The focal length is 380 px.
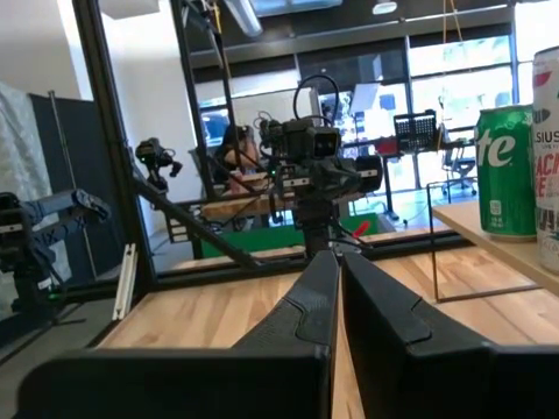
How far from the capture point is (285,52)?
454.7 cm

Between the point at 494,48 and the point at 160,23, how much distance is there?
12.114 ft

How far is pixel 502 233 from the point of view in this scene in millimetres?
333

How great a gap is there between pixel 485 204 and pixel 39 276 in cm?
83.7

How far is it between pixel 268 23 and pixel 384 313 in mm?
4990

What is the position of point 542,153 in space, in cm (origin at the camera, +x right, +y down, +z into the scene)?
(18.3, -3.9, 24.8)

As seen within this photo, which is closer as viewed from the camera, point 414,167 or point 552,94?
point 552,94

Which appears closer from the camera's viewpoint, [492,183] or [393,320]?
[393,320]

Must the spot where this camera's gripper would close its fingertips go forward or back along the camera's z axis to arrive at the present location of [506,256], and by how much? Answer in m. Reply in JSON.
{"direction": "forward", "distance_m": 0.209}

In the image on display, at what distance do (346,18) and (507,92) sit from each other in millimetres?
2101

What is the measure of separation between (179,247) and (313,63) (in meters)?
3.378

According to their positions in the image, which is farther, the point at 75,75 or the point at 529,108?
the point at 75,75

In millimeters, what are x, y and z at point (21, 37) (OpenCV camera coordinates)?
(-2233, -1495, 3459)

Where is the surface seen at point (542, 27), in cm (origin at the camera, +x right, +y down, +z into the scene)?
(293.5, -203.8, 395.3)

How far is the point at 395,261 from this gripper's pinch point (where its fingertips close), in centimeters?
66.1

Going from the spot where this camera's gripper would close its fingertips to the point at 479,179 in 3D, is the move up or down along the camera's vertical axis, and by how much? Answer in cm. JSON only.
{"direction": "up", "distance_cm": 4.7}

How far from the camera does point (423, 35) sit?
4.317 metres

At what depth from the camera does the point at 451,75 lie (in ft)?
14.144

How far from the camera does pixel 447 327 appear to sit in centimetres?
6.2

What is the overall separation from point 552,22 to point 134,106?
4.546 meters

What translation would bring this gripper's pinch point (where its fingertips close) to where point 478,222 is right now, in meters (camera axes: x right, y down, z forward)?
(0.202, -0.003, 0.297)

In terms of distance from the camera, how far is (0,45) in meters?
3.461

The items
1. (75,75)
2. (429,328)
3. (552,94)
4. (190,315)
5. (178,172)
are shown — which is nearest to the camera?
(429,328)

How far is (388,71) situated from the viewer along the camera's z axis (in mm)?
4416

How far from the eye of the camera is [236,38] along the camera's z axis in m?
4.592

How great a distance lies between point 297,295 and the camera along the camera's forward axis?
0.077 metres

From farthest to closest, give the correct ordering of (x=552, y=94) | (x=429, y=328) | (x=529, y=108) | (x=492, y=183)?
1. (x=492, y=183)
2. (x=529, y=108)
3. (x=552, y=94)
4. (x=429, y=328)
